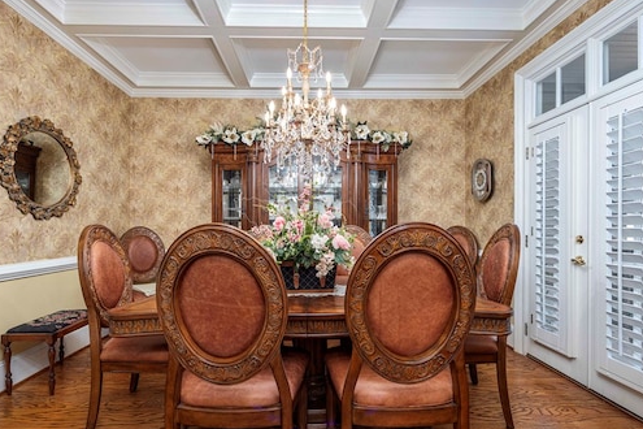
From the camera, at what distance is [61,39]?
310 centimetres

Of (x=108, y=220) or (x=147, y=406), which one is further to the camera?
(x=108, y=220)

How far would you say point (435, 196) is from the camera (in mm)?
4512

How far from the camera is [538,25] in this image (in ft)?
9.97

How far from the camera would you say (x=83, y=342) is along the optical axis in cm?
340

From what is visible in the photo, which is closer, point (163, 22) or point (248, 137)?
point (163, 22)

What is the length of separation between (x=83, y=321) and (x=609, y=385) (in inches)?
137

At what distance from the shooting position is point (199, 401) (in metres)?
1.41

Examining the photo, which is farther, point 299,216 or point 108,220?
point 108,220

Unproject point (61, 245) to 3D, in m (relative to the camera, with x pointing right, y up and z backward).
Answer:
(-2.17, -0.26, -3.14)

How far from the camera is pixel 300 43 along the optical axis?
344 cm

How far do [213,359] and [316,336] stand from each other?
44 centimetres

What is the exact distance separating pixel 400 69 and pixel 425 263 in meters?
3.27

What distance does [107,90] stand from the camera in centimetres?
385

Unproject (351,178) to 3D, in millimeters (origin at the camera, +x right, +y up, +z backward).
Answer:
(314, 377, -4080)

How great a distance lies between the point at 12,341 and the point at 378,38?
3469 millimetres

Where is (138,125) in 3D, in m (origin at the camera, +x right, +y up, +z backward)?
(-2.12, 1.02, -4.39)

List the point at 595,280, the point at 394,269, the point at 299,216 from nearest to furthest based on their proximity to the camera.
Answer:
1. the point at 394,269
2. the point at 299,216
3. the point at 595,280

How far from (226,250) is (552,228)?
8.70ft

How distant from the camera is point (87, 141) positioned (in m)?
3.52

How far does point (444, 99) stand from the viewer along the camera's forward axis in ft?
14.9

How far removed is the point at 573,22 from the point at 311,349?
2.84 meters

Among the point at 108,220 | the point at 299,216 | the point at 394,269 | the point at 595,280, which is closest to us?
the point at 394,269
